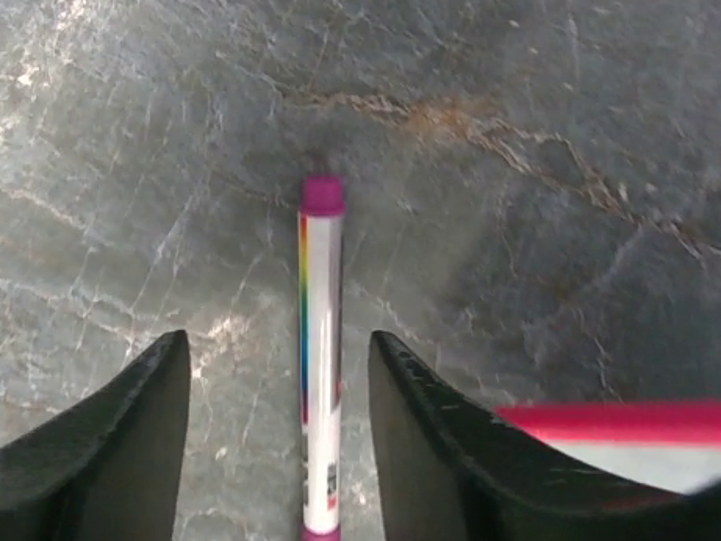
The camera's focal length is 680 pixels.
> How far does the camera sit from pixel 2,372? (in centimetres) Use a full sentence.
The distance between the lens and pixel 2,372 is 16.2cm.
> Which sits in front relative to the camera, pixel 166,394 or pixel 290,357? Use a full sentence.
Between pixel 290,357 and pixel 166,394, the nearer to the camera turns out to be pixel 166,394.
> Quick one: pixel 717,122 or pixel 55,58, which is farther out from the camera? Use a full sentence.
Of pixel 55,58 and pixel 717,122, the one farther from the camera is pixel 717,122.
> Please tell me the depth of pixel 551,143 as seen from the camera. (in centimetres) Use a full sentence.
Pixel 551,143 sits 16.7cm from the camera.
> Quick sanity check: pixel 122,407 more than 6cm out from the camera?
yep
